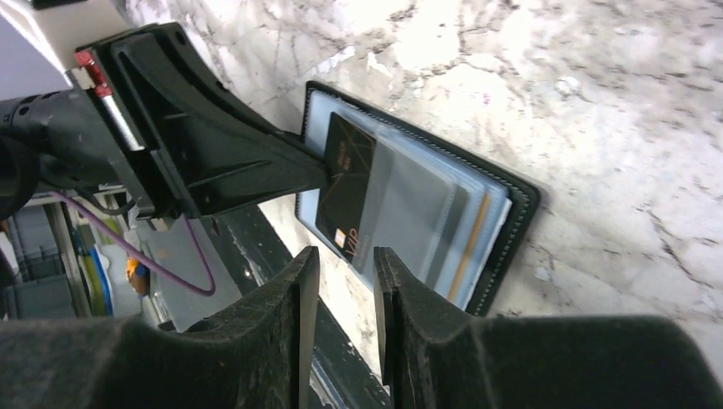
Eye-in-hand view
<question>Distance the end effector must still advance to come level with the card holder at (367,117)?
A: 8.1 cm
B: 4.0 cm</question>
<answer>A</answer>
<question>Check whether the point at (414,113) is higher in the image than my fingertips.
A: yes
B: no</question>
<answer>A</answer>
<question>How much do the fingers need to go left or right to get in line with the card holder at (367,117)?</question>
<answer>right by 1.0 cm</answer>
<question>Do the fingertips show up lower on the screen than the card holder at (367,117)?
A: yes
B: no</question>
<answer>A</answer>
